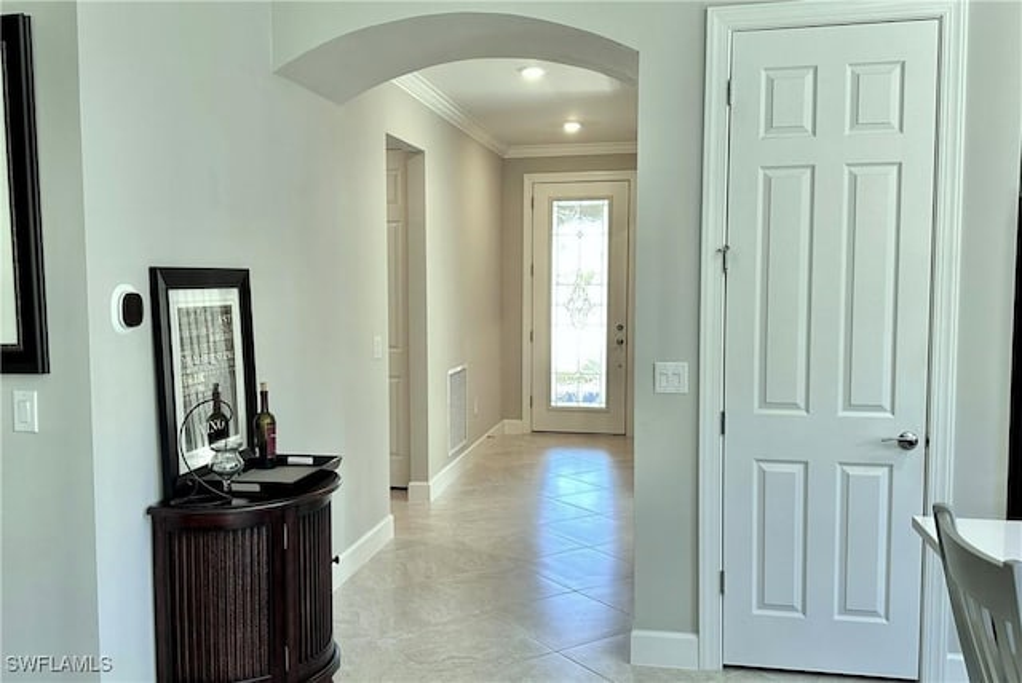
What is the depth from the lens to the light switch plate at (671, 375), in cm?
299.2
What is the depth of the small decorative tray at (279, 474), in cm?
277.1
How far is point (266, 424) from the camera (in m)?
2.92
